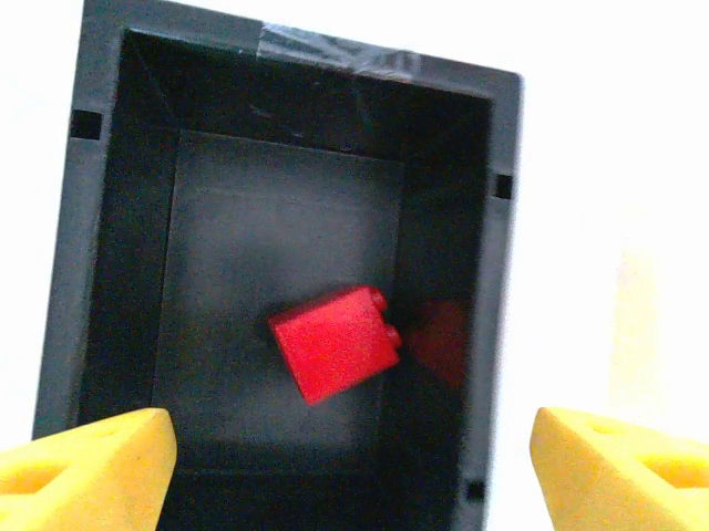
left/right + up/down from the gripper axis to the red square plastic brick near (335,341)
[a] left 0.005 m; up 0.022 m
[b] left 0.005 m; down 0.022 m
b
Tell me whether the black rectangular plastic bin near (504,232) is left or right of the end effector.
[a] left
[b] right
b
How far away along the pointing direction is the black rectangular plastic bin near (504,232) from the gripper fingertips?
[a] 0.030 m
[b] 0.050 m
b
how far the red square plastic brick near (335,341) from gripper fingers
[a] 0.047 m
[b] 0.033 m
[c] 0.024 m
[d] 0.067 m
d
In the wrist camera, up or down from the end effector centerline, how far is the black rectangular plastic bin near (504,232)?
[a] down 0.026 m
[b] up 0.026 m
b
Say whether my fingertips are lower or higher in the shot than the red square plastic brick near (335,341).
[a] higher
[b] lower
b
